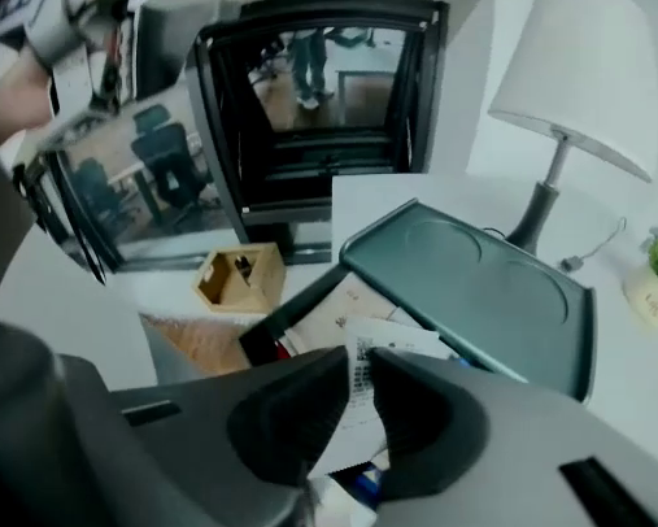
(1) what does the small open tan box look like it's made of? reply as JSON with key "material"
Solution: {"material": "wood"}
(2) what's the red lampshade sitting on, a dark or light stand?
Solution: lampshade is white, not red; lower stand is dark
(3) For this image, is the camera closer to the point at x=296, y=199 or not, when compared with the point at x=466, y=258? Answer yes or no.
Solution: no
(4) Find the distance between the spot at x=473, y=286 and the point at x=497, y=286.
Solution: approx. 1.0 in
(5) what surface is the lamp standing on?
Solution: a white tabletop
